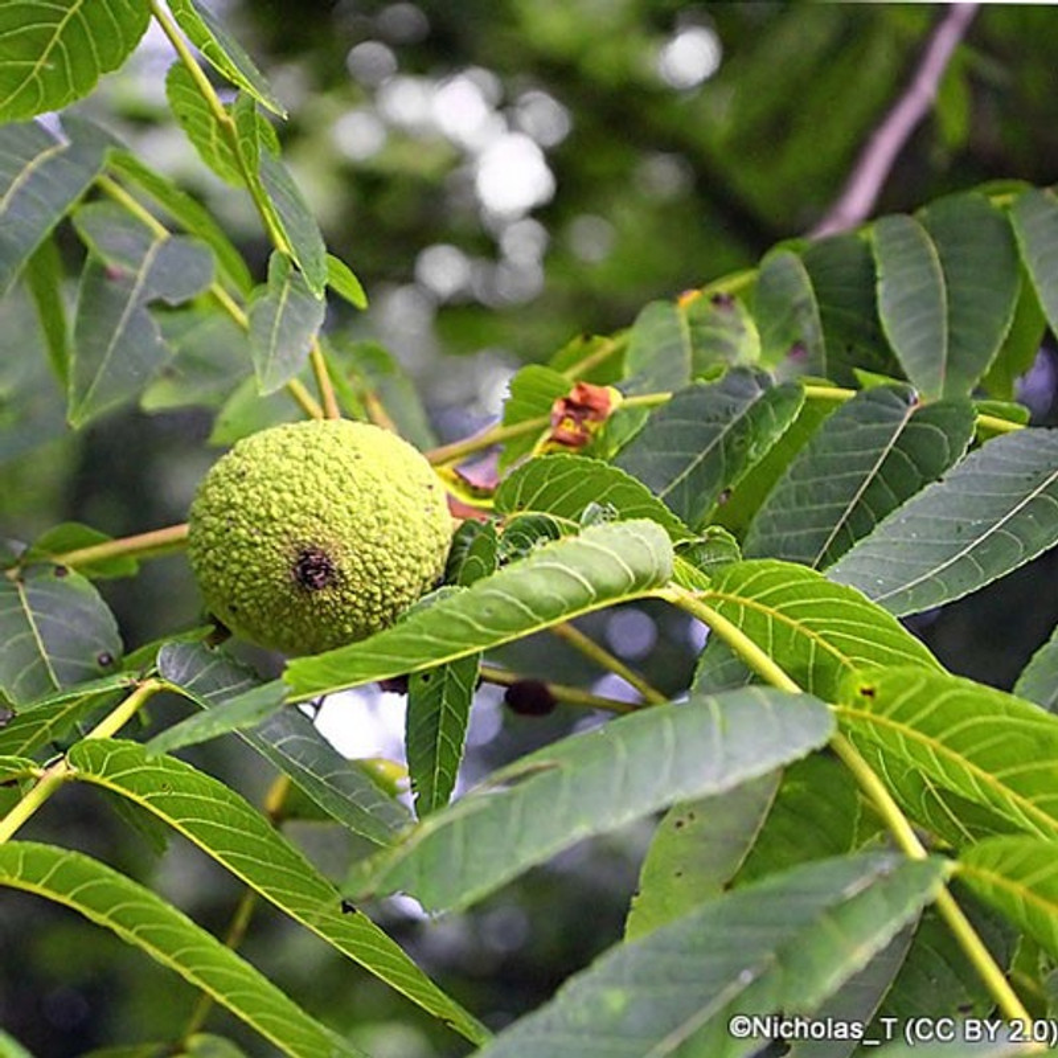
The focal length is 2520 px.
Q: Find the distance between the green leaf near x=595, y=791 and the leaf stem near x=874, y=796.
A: 2.6 inches
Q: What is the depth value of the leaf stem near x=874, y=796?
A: 16.3 inches
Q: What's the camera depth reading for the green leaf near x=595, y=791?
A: 14.6 inches
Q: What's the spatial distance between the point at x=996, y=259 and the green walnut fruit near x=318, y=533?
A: 8.2 inches
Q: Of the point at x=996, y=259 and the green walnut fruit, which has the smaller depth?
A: the green walnut fruit
